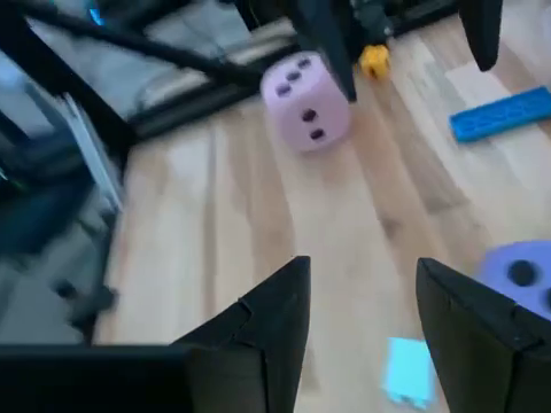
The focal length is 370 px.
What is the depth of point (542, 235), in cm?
30.3
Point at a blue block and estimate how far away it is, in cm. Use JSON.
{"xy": [529, 107], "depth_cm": 36.2}
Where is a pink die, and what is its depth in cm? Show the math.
Location: (308, 104)
Opposite edges: (280, 62), (329, 144)
Size in the image = √((329 − 280)² + (144 − 62)²) = 96 px
Actual size ≈ 10.4 cm
Depth = focal length × actual size / size in the image = 370 × 10.4 / 96 = 40.1 cm
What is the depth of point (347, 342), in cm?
30.5
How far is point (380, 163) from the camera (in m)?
0.398
